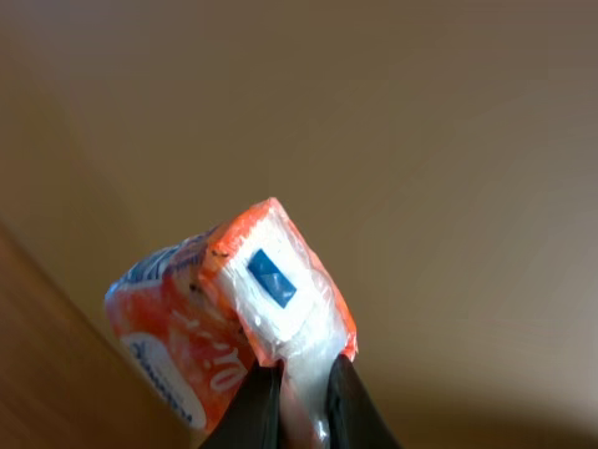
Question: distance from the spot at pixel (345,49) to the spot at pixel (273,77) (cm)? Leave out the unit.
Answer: 4.8

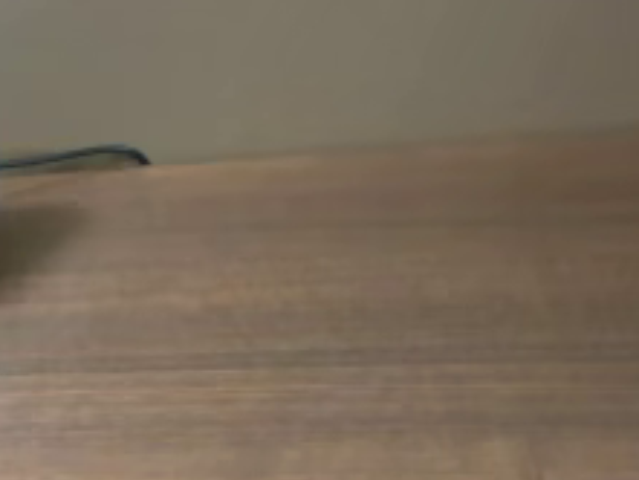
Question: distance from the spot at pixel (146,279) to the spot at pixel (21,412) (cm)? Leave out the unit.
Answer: 11.4

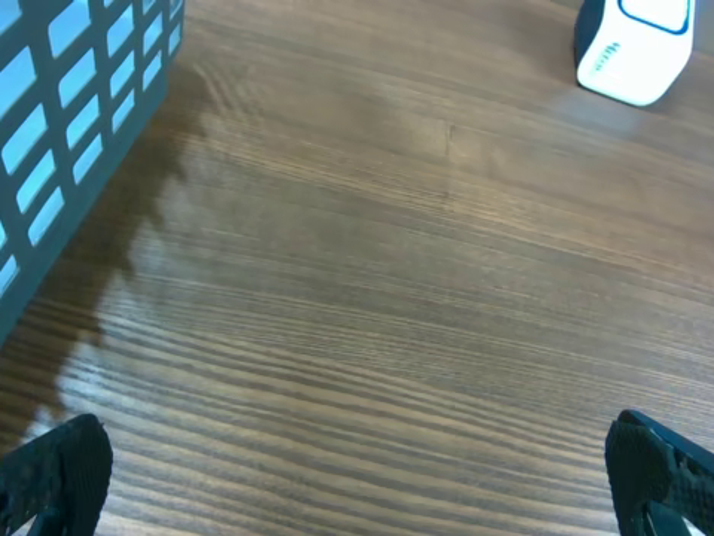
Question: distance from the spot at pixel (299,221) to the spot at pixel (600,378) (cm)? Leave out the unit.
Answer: 20.4

